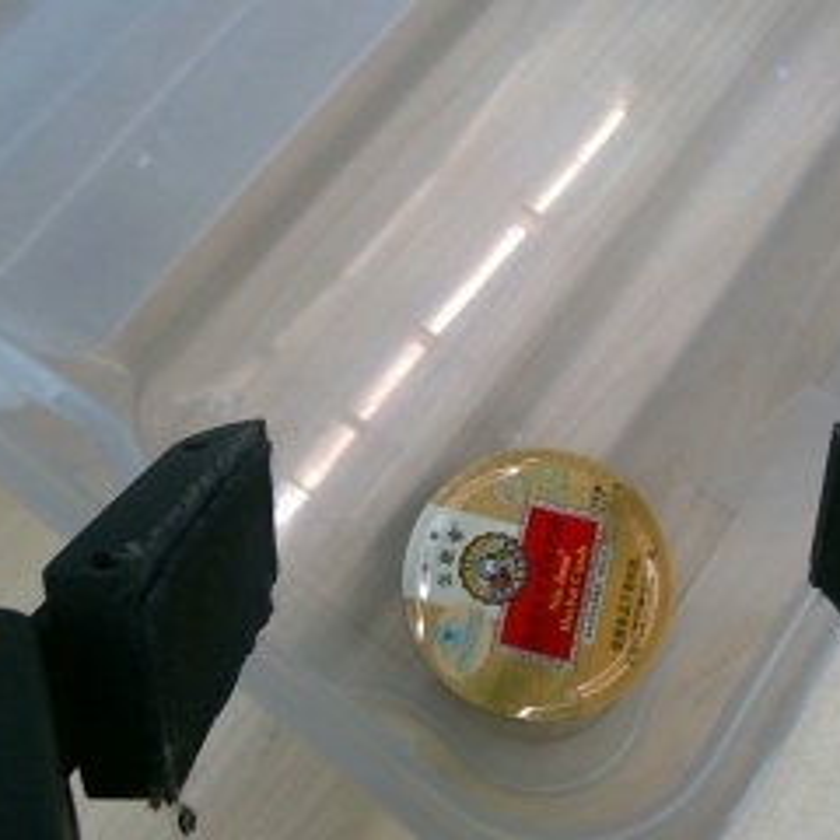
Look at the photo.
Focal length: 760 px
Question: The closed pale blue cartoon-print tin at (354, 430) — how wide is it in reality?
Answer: I can't find the closed pale blue cartoon-print tin in this picture.

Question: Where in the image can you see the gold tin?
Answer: (540, 586)

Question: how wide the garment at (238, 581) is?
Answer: No garment in view, so I can't say.

